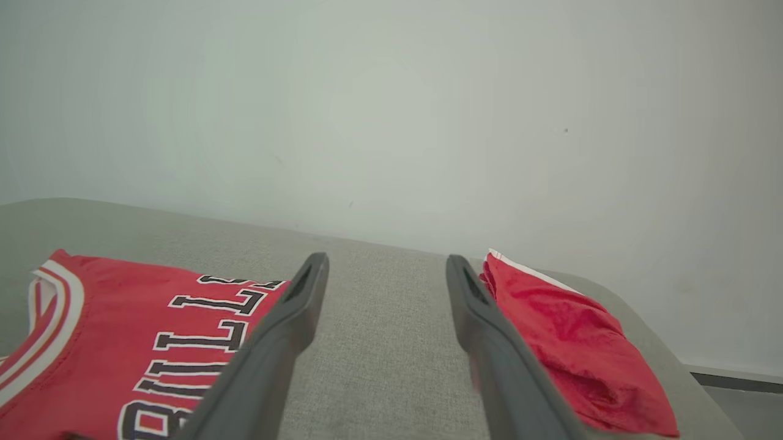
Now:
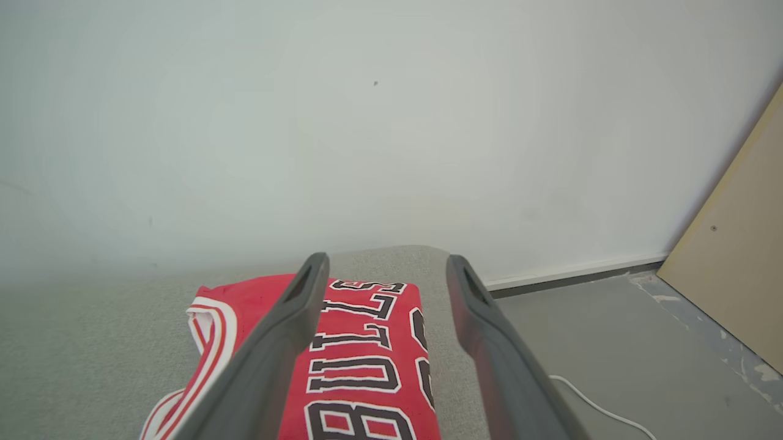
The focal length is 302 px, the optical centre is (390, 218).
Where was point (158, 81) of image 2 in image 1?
[400, 90]
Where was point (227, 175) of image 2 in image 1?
[416, 173]
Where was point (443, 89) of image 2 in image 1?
[627, 137]
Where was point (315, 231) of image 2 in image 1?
[465, 242]
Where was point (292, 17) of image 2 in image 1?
[517, 58]
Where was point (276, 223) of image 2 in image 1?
[436, 224]
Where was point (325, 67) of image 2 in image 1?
[528, 100]
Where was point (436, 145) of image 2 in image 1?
[605, 188]
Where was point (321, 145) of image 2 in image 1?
[500, 164]
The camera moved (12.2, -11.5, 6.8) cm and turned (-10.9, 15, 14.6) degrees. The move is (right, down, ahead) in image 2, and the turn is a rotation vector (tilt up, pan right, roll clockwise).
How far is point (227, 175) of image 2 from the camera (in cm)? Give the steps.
Match in image 1: (416, 173)
Lens distortion: small
With the camera's turn undone = (416, 173) rotated by (10.9, -15, -14.6) degrees = (315, 116)
Shift in x = 315 - 227 = 88 px
Pixels from centre = 315 - 390 = -75 px
Depth = (focal length · move right - pixels from centre · move ahead) / shift = (302 · 12.2 - (-75) · 6.8) / 88 = (3684.4 - (-510)) / 88 = 4194.4 / 88 = 47.7 cm
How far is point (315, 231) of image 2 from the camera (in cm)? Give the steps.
Match in image 1: (465, 242)
Lens distortion: small
With the camera's turn undone = (465, 242) rotated by (10.9, -15, -14.6) degrees = (382, 175)
Shift in x = 382 - 315 = 67 px
Pixels from centre = 382 - 390 = -8 px
Depth = (focal length · move right - pixels from centre · move ahead) / shift = (302 · 12.2 - (-8) · 6.8) / 67 = (3684.4 - (-54.4)) / 67 = 3738.8 / 67 = 55.8 cm
